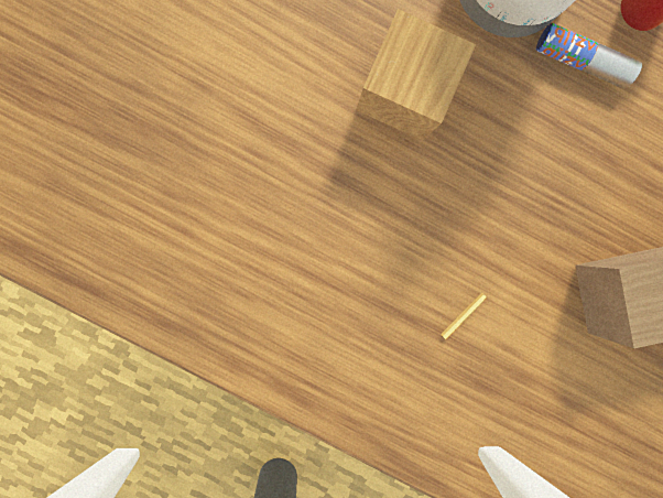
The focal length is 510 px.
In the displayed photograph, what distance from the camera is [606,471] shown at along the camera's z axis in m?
0.272

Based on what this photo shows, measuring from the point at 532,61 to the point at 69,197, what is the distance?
0.248 metres

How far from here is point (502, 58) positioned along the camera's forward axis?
26.6 centimetres

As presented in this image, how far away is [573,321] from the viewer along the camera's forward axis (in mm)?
270

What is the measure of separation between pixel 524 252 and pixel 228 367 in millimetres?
165

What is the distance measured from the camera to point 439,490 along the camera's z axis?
268 mm

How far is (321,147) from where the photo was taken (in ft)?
0.863

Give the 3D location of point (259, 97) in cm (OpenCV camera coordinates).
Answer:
(-3.7, -7.7, 26.2)

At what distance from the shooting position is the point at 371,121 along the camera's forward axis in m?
0.264

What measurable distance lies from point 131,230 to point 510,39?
219 mm

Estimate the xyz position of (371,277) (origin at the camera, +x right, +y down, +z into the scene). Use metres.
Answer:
(0.021, 0.015, 0.265)

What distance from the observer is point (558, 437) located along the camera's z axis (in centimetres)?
27.0

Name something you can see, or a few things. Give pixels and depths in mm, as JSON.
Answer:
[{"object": "battery", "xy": [588, 55], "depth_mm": 254}, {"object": "cylinder", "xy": [651, 6], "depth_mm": 249}, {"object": "block", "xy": [414, 75], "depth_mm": 226}]

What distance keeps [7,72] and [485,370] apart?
287mm

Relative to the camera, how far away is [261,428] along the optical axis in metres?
1.185
